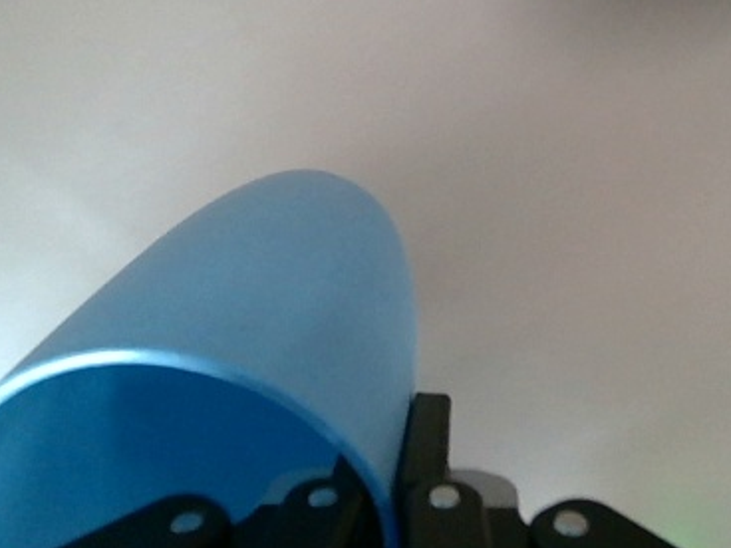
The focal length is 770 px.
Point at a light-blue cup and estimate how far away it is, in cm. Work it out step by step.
Location: (247, 356)
Edges: (23, 362), (408, 408)
Size in pixels = √((408 − 23)² + (408 − 362)²) = 388 px
Real size ≈ 6.6 cm
Depth = focal length × real size ÷ size in pixels = 770 × 6.6 ÷ 388 = 13.1 cm
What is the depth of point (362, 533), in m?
0.119
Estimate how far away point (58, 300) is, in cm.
66.3
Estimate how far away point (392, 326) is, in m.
0.161
